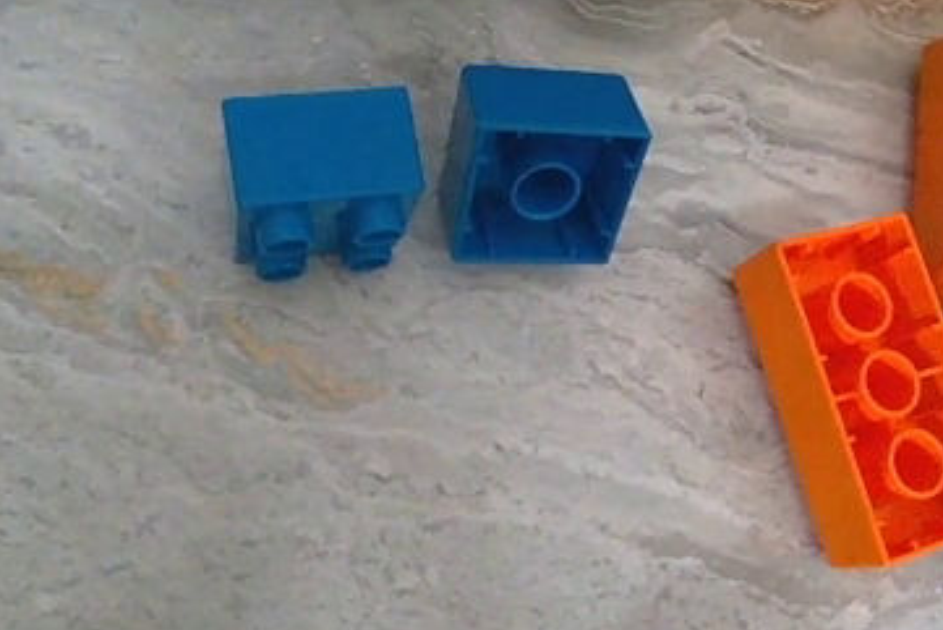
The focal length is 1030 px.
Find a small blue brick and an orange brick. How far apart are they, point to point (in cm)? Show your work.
Small blue brick: pixel (327, 163), depth ~ 17.0 cm
Orange brick: pixel (902, 477), depth ~ 19.7 cm
Gap in the image plane ~ 12.0 cm
Depth gap = 19.7 - 17.0 = 2.7 cm
Total distance = sqrt(gap in the image plane**2 + depth gap**2) = sqrt(12.0**2 + 2.7**2) = 12.3 cm
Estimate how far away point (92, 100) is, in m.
0.195
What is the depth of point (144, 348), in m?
0.186
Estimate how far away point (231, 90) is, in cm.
20.2
